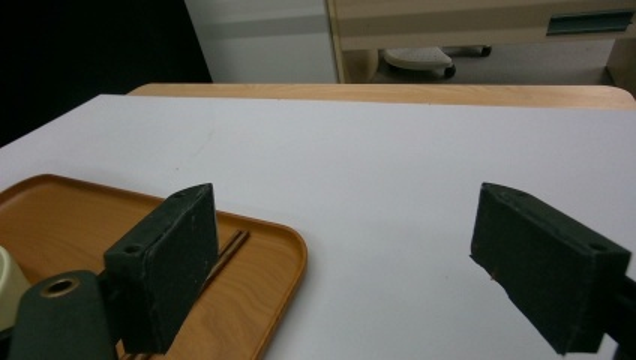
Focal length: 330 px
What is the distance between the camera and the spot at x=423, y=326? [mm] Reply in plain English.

Looks like 179 millimeters.

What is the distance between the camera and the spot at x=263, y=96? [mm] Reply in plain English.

Looks like 518 millimeters.

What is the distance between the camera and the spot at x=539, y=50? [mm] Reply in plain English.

Looks like 1799 millimeters.

